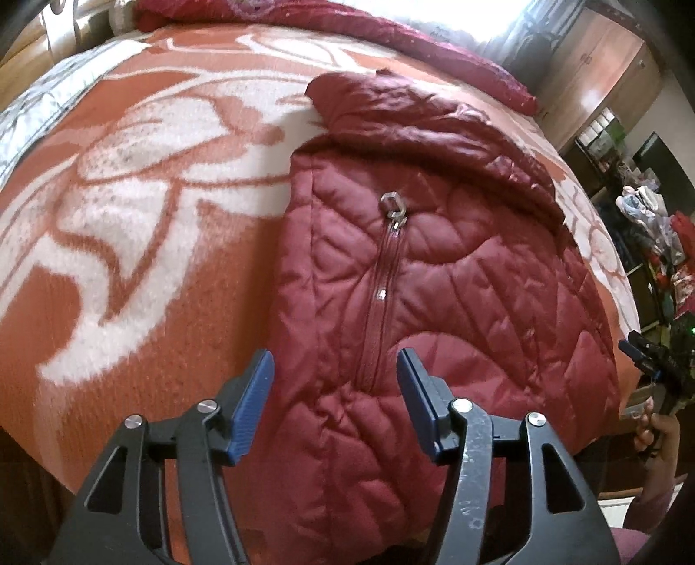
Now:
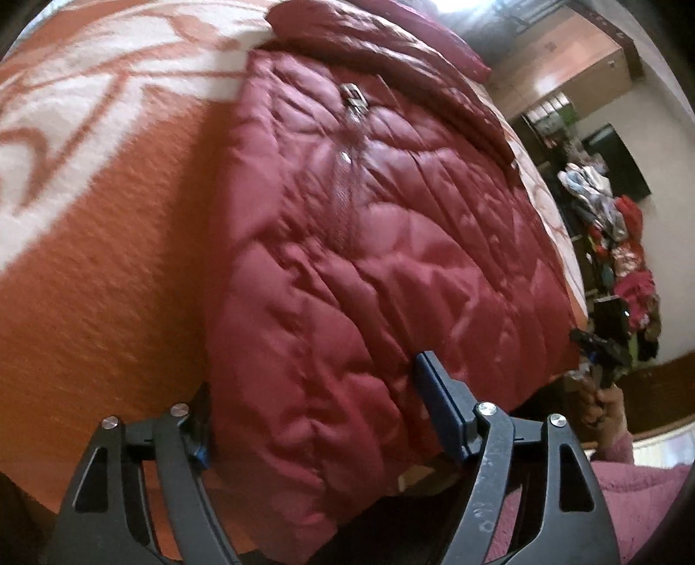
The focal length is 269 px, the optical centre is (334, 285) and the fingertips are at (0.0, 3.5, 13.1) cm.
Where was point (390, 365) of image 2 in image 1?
[398, 472]
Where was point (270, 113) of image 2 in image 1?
[310, 260]
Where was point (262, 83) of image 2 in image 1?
[303, 216]
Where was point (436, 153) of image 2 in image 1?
[474, 253]
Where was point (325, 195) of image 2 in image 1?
[357, 343]
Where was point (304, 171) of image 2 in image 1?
[338, 327]
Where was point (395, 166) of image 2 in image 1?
[427, 290]
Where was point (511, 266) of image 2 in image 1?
[546, 354]
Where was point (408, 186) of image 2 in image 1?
[439, 309]
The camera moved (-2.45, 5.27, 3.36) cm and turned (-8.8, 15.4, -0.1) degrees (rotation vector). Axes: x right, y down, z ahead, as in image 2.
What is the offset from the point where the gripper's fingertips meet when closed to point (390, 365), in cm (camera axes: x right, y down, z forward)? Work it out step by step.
Match in image 1: (398, 472)
Lens distortion: too large to triangulate
Estimated depth ~ 10.5 cm
Right of the camera ~ 2.3 cm
Down from the camera ~ 3.3 cm
From the fingertips = (right, down, depth) - fingertips = (2.3, 3.3, 10.5) - (0.0, 3.5, 13.1) = (2.3, -0.2, -2.6) cm
Between the fingers? maybe
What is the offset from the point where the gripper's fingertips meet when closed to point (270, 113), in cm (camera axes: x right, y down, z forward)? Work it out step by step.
Match in image 1: (310, 260)
Lens distortion: too large to triangulate
Estimated depth ~ 12.2 cm
Right of the camera ~ -3.5 cm
Down from the camera ~ -9.4 cm
From the fingertips = (right, down, depth) - fingertips = (-3.5, -9.4, 12.2) - (0.0, 3.5, 13.1) = (-3.5, -12.9, -0.9) cm
Between the fingers? no
